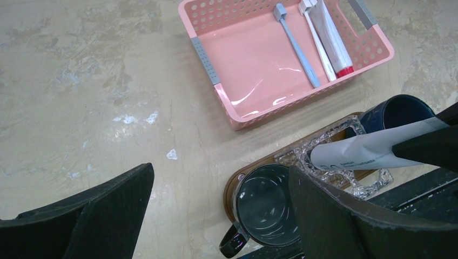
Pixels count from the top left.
Query: If the gripper moves 68 mm in the direction it points, is it still short of the dark cup at pixel (264, 223), or not?
A. Yes B. No
Result: B.
Query: If the gripper moves 500 mm in the direction it points, is it still short of the toothpaste at pixel (325, 26), or not?
A. Yes B. No
Result: B.
Query: If the gripper moves 79 mm in the direction it points, is it still short of the blue cup at pixel (403, 110), or not?
A. Yes B. No
Result: A.
Query: If the gripper moves 100 mm in the direction it points, is it still short of the pink basket at pixel (263, 86), or not?
A. No B. Yes
Result: B.
Query: For alignment with the blue cup at pixel (403, 110), is a rightward move of the end effector required?
A. No B. Yes
Result: B.
